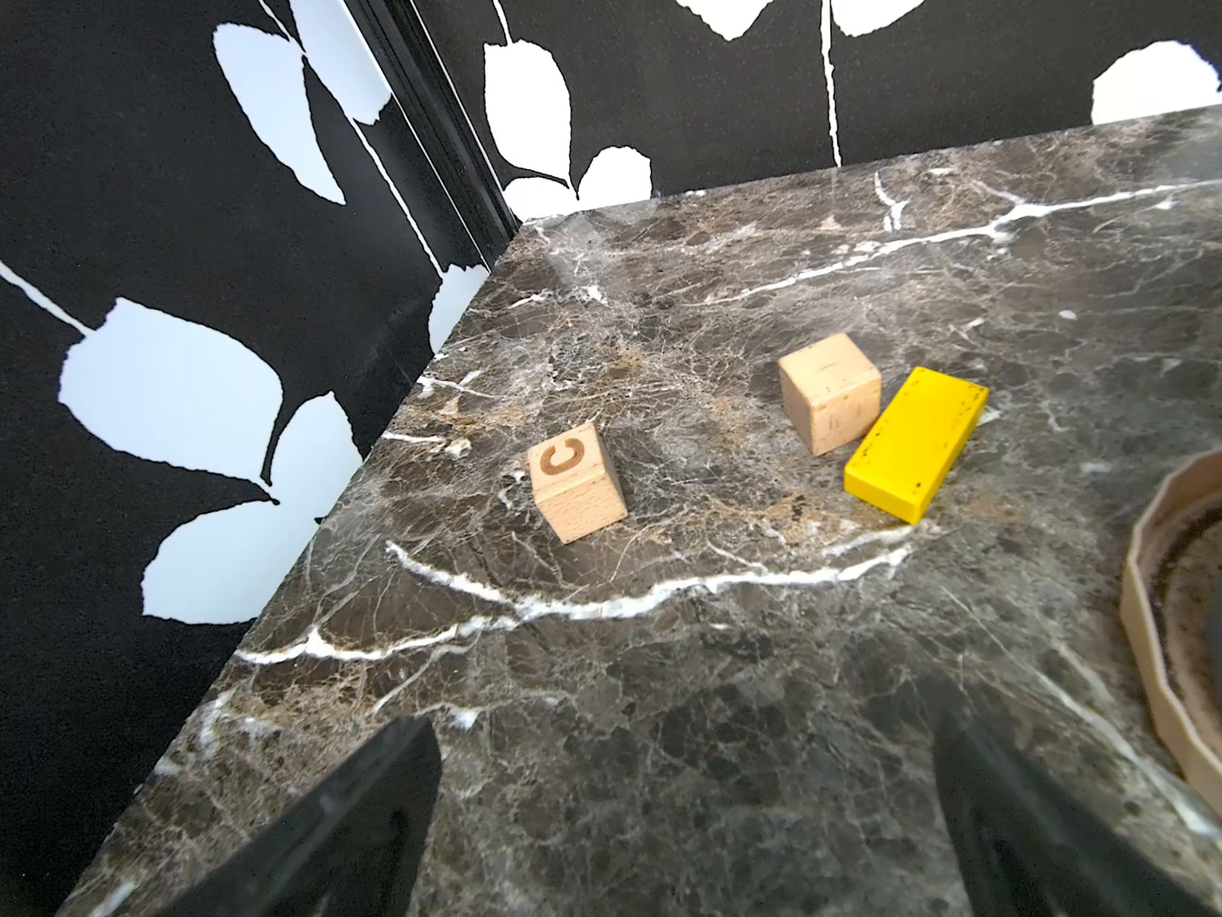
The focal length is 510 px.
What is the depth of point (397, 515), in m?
0.25
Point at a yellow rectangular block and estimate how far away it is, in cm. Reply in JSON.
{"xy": [897, 469], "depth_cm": 18.2}
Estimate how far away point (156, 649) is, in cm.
24.1
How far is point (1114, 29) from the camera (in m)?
0.31
